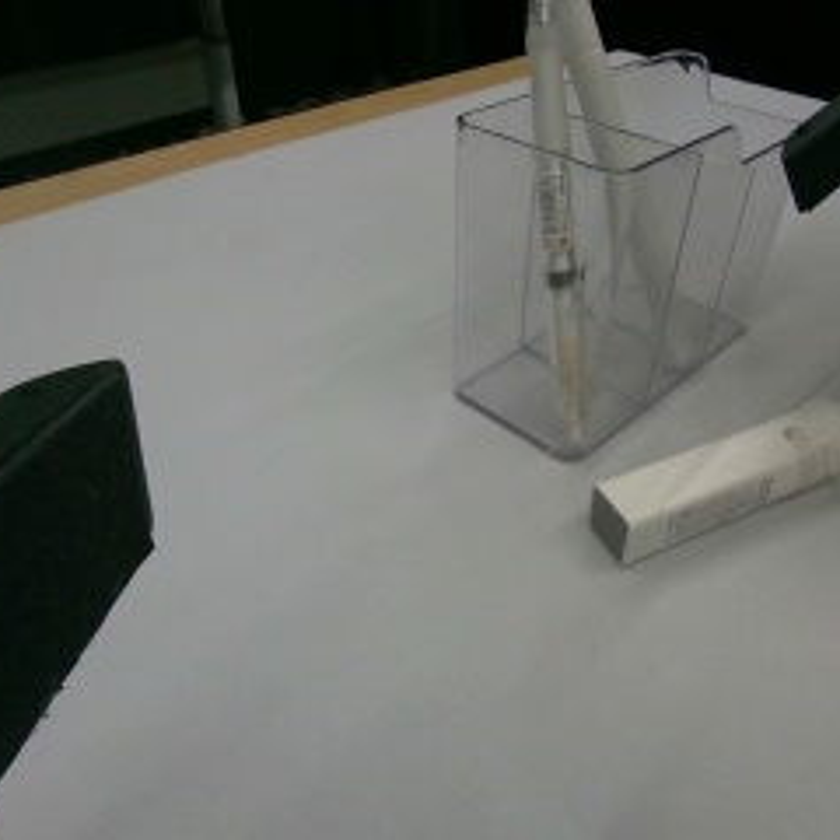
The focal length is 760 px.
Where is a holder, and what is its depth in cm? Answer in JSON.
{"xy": [680, 208], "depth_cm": 22.5}
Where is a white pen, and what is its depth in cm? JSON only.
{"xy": [544, 50], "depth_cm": 23.5}
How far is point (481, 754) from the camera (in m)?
0.181
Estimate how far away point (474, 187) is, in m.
0.229
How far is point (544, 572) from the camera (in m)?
0.225
